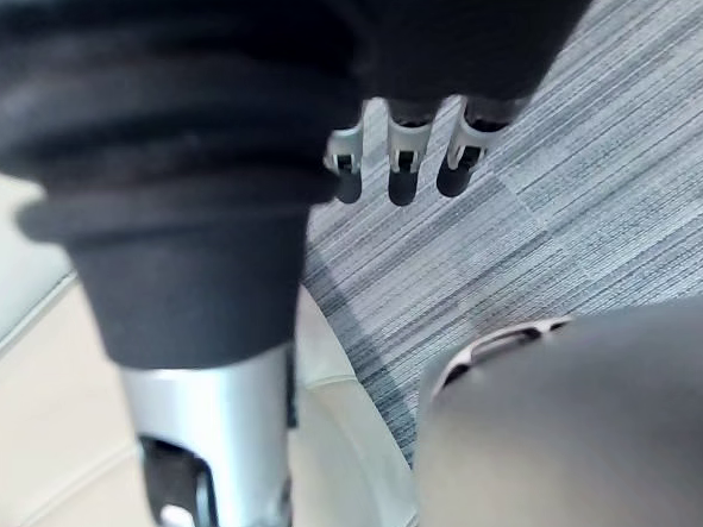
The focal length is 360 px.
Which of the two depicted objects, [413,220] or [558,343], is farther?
[413,220]

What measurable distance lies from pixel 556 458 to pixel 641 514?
1.10 inches

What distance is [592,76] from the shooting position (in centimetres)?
57.6

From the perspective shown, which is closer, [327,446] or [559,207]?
[327,446]

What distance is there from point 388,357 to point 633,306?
352mm

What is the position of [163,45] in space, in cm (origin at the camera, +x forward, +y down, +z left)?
(4.4, -2.6, 2.3)

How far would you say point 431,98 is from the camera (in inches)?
3.45

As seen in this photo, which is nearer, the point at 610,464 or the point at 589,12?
the point at 610,464

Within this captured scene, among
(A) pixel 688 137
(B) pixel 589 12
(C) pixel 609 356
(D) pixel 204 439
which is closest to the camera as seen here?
(D) pixel 204 439

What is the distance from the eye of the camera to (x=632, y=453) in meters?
0.101

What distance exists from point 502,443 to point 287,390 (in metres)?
0.108

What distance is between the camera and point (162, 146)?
4.9 centimetres

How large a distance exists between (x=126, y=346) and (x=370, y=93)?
66 millimetres

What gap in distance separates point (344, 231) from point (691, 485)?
619 millimetres

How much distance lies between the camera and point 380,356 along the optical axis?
59.8 centimetres

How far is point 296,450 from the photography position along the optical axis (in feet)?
0.945

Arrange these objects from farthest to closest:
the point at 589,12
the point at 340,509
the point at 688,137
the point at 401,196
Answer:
the point at 589,12 → the point at 688,137 → the point at 340,509 → the point at 401,196

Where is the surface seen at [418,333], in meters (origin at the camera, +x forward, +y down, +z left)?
(0.583, 0.116, -0.109)

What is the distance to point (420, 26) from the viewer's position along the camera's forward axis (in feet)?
0.206

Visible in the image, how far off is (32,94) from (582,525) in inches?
5.96

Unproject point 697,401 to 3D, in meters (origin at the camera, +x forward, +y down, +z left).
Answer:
(0.102, 0.040, -0.100)

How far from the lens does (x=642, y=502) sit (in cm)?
8.9

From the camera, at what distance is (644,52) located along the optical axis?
0.555 m
